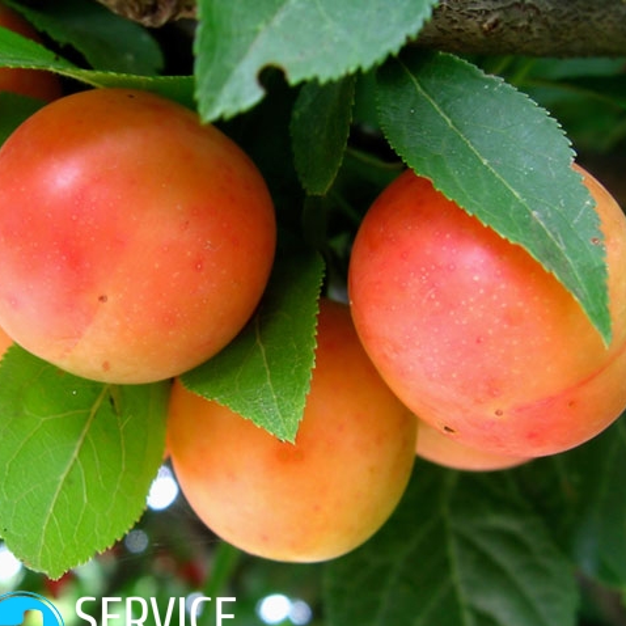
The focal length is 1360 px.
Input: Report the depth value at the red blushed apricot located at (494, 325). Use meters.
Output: About 0.172 meters.
